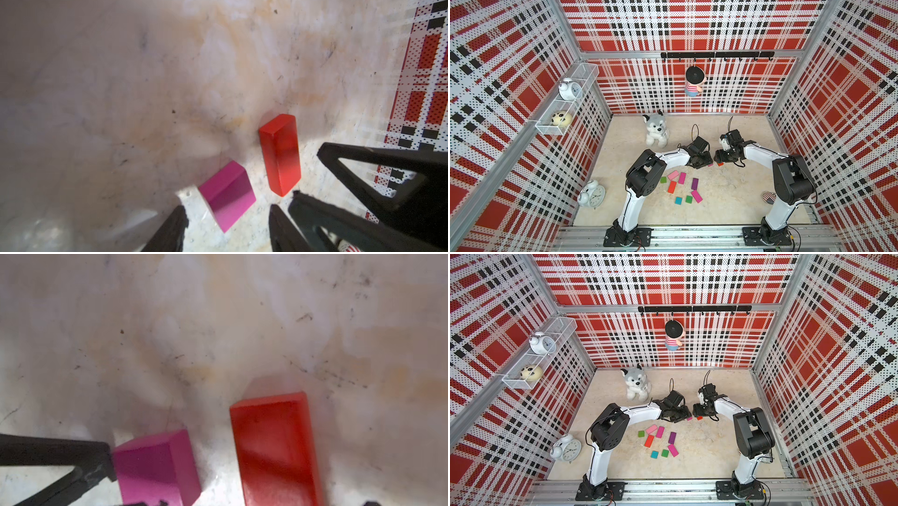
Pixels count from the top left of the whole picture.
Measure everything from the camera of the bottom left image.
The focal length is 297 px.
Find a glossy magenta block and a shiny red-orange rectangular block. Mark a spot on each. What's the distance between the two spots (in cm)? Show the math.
Glossy magenta block: pixel (155, 471), depth ≈ 12.8 cm
Shiny red-orange rectangular block: pixel (279, 480), depth ≈ 11.3 cm
Difference across the image ≈ 5.2 cm
Depth difference = 12.8 - 11.3 = 1.5 cm
Total distance = √(difference across the image² + depth difference²) = √(5.2² + 1.5²) = 5.4 cm
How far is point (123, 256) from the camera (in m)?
0.14
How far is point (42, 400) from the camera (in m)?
0.16
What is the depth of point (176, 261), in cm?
13.4
